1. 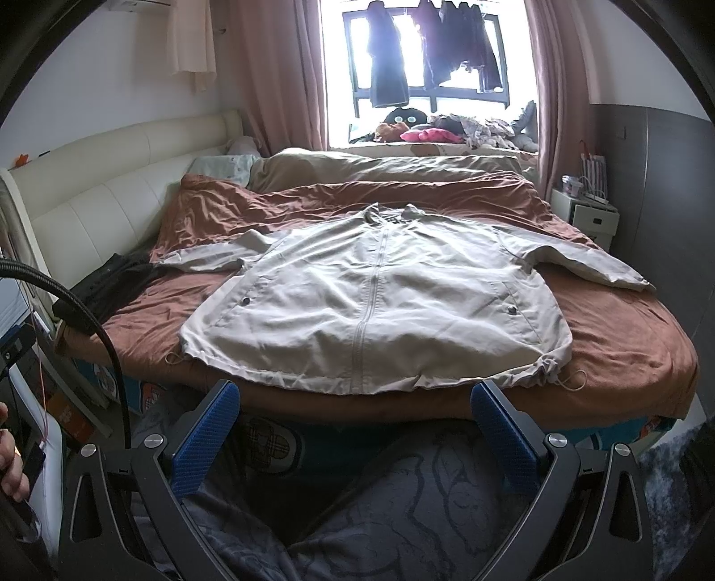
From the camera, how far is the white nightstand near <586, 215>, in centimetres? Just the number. 115.2
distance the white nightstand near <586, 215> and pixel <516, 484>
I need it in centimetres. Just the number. 176.0
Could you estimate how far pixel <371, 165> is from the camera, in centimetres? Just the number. 124.5
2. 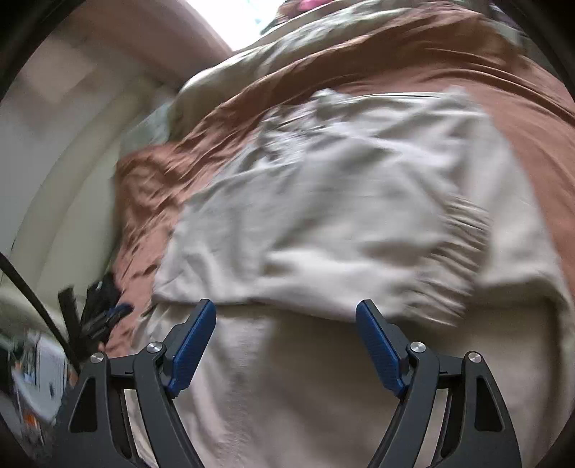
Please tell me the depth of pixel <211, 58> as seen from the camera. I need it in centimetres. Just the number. 100.5
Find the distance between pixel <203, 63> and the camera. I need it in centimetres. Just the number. 104.0
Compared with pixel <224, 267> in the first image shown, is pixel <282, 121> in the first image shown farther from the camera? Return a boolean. True
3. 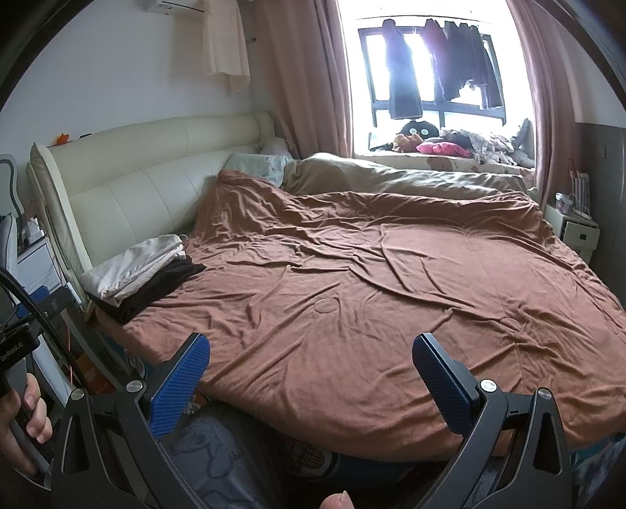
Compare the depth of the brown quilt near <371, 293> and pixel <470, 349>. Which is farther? brown quilt near <371, 293>
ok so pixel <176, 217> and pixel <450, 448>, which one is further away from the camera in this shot pixel <176, 217>
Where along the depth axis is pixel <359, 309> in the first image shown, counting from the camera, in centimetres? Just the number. 46.1
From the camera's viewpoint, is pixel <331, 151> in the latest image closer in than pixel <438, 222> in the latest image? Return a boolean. False
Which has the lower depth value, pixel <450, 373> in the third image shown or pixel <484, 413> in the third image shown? pixel <484, 413> in the third image shown
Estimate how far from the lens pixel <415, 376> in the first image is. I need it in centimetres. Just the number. 32.1
